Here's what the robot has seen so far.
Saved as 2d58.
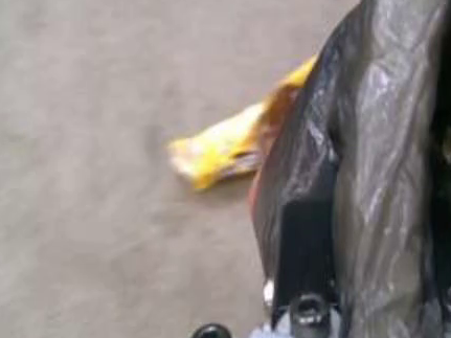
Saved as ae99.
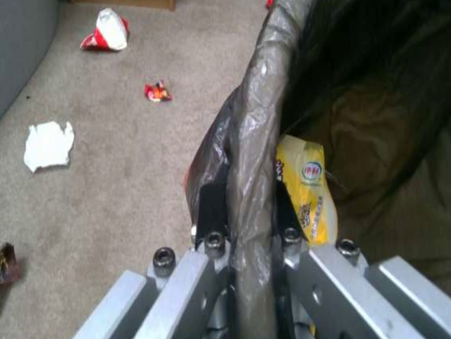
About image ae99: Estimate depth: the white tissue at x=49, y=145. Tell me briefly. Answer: 55.1 cm or so.
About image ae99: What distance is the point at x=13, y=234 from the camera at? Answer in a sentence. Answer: Its depth is about 45.6 cm.
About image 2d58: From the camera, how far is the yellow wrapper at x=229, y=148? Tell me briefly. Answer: About 47.9 cm.
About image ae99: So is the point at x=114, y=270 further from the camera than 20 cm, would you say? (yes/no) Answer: Yes.
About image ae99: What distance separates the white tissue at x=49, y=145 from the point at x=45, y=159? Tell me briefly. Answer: Somewhere around 2.8 cm.
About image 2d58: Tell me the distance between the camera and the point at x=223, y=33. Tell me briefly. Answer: Close to 59.0 cm.
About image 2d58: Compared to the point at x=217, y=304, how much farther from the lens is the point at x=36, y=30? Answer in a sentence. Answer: It's 16.8 cm farther away.
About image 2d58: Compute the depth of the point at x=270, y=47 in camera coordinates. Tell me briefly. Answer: Roughly 58.4 cm from the viewpoint.
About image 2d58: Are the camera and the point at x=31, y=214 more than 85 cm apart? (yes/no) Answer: No.
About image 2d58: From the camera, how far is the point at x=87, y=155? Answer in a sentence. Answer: It's 49.4 cm away.
